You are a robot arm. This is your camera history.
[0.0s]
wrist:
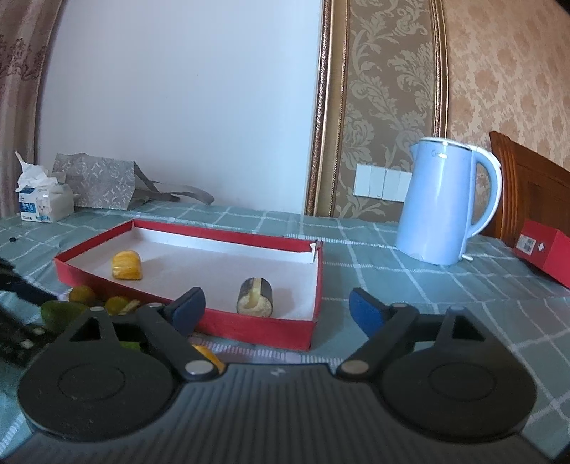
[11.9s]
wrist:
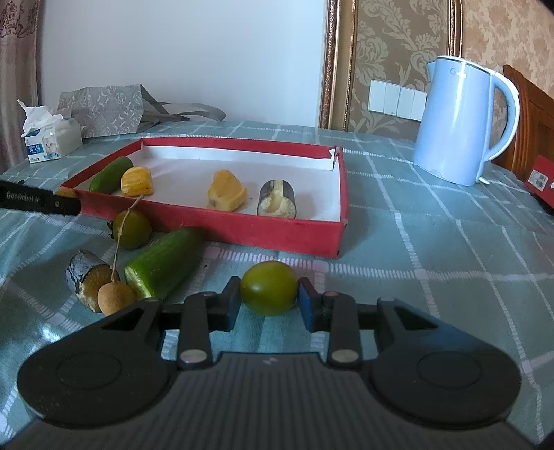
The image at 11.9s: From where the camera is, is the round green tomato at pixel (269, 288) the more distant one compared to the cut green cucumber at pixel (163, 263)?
nope

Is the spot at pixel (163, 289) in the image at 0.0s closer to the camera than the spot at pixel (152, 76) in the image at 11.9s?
yep

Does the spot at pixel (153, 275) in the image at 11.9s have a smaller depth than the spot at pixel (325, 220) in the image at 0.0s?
yep

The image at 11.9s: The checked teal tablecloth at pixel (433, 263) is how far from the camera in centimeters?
20.1

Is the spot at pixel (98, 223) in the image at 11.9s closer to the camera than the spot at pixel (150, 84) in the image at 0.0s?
yep

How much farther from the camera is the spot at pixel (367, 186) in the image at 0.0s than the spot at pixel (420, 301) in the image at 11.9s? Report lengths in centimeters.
55.0

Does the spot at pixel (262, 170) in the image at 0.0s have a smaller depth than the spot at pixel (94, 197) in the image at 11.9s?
nope

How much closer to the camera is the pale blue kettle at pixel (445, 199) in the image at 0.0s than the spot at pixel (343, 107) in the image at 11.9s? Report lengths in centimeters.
21.1

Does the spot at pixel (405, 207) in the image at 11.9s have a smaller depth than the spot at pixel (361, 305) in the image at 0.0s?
nope

